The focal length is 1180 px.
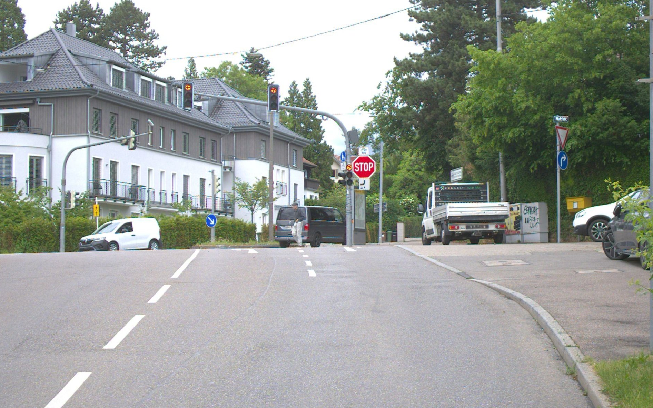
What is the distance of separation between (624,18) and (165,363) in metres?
30.0

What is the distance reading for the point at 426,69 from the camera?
5372cm

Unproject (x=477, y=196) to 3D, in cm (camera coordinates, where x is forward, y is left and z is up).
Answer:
(4199, -537, 28)

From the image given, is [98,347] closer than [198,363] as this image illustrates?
No

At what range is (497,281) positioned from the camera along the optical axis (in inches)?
774

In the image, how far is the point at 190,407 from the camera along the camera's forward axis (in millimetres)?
8464

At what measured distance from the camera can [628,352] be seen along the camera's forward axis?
35.2 feet

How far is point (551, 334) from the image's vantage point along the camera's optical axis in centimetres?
1304

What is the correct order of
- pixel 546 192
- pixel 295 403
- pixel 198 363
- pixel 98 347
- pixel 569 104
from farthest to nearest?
pixel 546 192 > pixel 569 104 > pixel 98 347 > pixel 198 363 > pixel 295 403

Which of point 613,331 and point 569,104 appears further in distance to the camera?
point 569,104

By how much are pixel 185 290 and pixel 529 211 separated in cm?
2623

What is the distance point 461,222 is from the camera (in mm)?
39318

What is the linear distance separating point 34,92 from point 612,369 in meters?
66.2

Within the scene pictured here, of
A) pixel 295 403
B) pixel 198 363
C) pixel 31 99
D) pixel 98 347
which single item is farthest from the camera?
pixel 31 99

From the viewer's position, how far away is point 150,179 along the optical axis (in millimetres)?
77276

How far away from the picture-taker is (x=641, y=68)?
37287mm

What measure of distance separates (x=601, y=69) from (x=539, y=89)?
245cm

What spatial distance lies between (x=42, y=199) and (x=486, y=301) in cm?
5718

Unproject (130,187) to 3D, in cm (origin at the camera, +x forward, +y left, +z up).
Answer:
(7457, 1237, 102)

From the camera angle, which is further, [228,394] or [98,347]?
[98,347]

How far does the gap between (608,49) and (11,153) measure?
4227cm

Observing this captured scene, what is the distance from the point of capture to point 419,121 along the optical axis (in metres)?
53.7

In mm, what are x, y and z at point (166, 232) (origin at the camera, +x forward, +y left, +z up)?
(59233, 8030, -1416)
